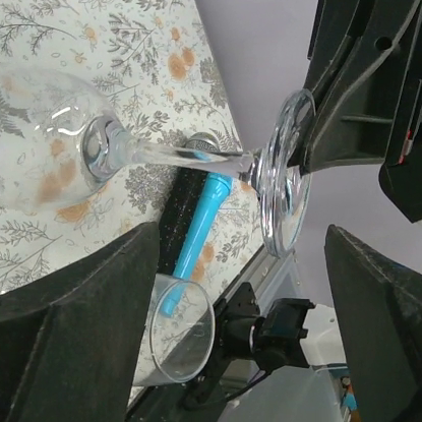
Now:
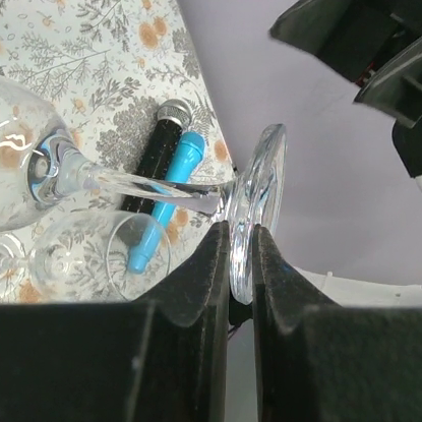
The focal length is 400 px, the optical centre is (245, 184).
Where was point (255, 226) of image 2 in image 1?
moved
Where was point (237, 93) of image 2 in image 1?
[263, 121]
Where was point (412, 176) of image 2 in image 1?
moved
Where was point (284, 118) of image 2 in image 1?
hidden
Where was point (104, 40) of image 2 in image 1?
[134, 74]
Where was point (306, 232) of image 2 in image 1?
hidden
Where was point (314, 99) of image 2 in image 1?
hidden
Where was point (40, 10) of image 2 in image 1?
[72, 48]
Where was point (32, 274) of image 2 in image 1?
hidden
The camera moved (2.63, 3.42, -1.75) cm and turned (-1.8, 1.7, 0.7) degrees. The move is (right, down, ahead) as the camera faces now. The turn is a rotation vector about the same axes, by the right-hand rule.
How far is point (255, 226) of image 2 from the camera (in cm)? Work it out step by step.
Match in image 1: it moved, so can't triangulate
Estimated depth ≈ 13.9 cm
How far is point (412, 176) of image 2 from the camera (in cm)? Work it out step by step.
Match in image 1: it moved, so can't triangulate
Estimated depth ≈ 38.1 cm
